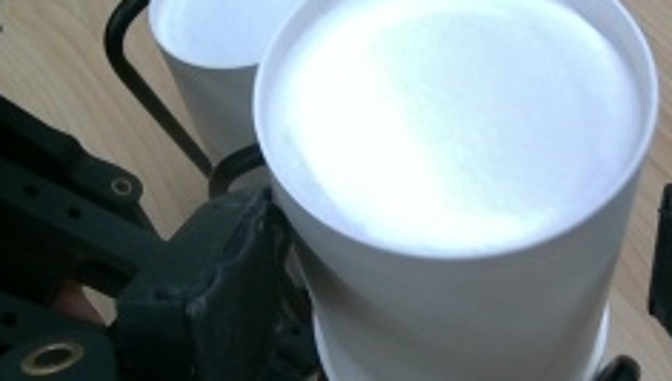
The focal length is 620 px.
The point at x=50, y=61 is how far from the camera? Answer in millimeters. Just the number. 398
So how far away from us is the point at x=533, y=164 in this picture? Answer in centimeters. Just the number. 8.0
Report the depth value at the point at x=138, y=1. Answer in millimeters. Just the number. 214
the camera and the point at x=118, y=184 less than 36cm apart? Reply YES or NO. YES
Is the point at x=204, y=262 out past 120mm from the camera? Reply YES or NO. NO
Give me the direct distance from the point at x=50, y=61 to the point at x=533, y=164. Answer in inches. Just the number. 15.0
